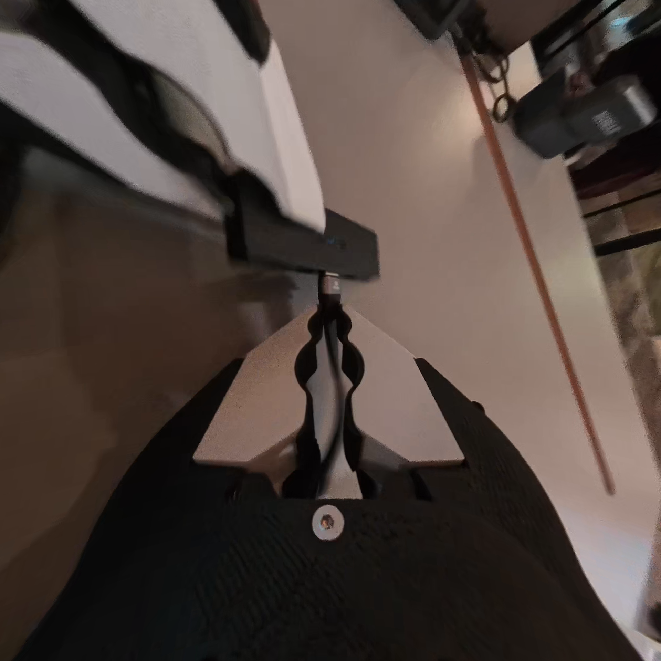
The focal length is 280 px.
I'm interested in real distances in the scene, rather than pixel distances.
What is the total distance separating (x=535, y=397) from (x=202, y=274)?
323 millimetres

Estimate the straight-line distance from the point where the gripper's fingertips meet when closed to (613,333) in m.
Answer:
0.484

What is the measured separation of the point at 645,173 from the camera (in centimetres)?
129.0

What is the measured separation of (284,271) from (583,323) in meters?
0.404

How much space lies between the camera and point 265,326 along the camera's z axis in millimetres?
152

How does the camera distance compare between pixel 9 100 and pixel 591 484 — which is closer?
pixel 9 100

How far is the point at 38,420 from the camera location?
104 millimetres

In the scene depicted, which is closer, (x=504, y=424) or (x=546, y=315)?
(x=504, y=424)

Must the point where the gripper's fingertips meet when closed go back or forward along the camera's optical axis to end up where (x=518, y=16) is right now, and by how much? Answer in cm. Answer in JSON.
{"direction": "forward", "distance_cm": 14.2}

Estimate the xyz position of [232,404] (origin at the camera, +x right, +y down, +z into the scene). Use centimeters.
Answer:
(-2.8, 2.1, 7.9)

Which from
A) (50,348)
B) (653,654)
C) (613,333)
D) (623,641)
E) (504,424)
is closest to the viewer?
(623,641)

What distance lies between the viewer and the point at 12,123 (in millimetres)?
78

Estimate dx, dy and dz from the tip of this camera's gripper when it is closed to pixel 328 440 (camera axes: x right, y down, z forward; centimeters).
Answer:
(-0.1, 7.8, 1.0)

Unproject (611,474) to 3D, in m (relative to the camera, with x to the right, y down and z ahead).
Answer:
(0.364, 0.187, 0.358)

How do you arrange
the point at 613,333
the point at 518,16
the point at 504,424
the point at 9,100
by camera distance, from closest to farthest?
the point at 9,100, the point at 504,424, the point at 518,16, the point at 613,333

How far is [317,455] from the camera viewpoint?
0.520 feet

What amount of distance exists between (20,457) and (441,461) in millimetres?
144

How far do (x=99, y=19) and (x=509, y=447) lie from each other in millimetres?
132

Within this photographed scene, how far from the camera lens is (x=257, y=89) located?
70 millimetres

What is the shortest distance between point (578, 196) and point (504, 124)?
5.981 ft

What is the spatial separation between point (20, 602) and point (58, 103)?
0.529 feet

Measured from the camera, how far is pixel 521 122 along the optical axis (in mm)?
304

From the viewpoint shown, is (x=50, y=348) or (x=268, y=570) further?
(x=50, y=348)

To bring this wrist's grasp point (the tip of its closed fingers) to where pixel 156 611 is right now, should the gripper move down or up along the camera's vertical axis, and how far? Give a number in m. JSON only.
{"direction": "down", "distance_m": 0.055}

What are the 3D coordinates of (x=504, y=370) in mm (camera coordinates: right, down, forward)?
(163, 38, 260)

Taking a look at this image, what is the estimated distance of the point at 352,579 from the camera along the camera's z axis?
0.043 m

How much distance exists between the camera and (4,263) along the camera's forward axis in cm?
10.4
